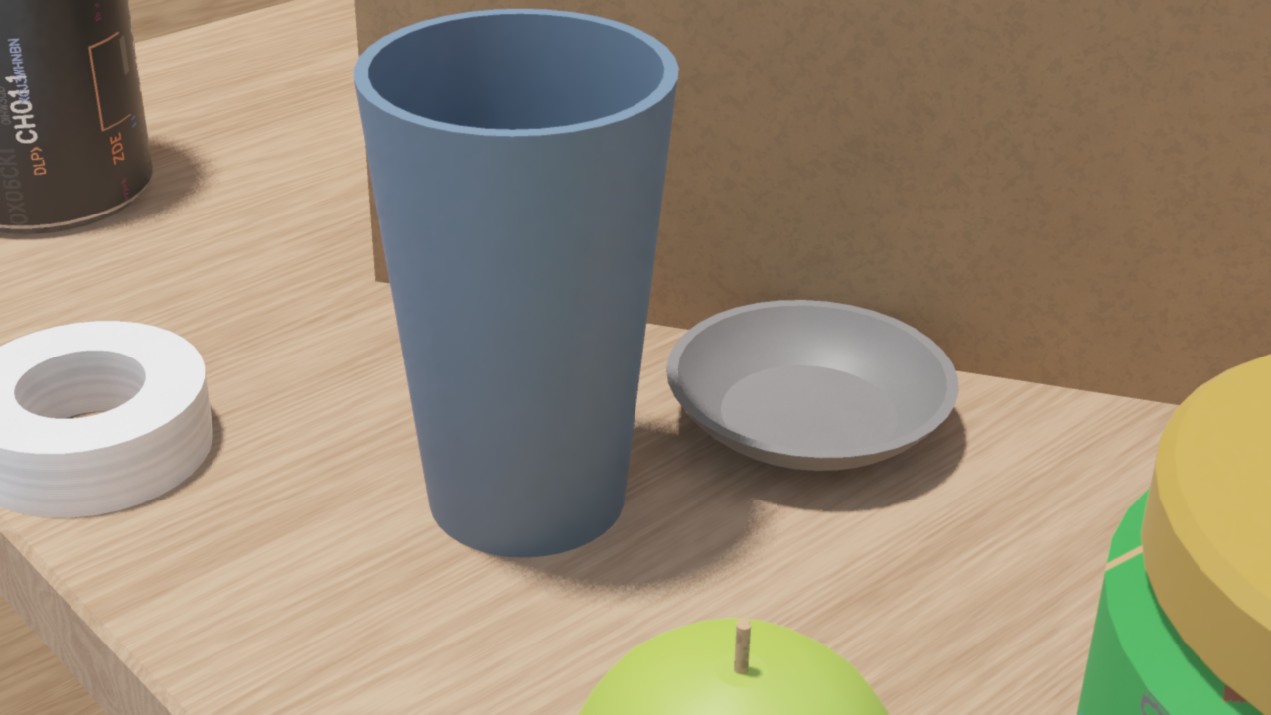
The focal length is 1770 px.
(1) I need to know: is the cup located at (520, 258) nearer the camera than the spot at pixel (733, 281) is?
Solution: yep
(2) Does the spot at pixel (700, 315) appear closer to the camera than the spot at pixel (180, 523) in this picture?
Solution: nope
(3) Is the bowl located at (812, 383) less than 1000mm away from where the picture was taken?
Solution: yep
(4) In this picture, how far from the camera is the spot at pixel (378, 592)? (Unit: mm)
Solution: 405mm or so.
